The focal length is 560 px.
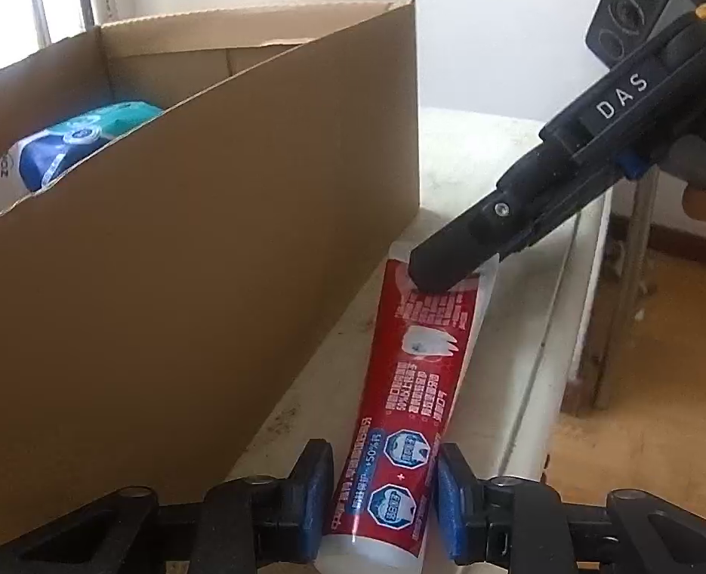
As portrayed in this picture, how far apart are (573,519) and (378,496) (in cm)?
5.1

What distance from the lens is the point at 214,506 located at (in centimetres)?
9.1

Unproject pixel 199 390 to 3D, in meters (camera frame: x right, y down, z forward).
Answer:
(-0.040, 0.027, 0.143)

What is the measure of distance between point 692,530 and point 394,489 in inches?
2.81

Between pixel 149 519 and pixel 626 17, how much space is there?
0.742ft

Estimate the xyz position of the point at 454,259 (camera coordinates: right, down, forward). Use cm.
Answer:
(3.1, -0.9, 17.1)

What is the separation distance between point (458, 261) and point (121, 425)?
0.11 m

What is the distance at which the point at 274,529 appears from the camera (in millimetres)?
98

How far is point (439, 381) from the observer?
152 mm

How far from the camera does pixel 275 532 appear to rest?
0.10 meters

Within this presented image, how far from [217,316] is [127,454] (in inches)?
1.68

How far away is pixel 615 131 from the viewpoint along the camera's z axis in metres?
0.15

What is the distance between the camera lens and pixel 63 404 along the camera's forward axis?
0.330ft

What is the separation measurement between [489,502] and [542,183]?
3.97 inches

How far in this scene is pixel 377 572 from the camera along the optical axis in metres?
0.12

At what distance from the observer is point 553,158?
15.9 centimetres

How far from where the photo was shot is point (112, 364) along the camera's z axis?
0.369ft

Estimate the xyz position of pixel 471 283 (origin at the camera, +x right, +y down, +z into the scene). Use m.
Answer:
(0.038, -0.001, 0.182)
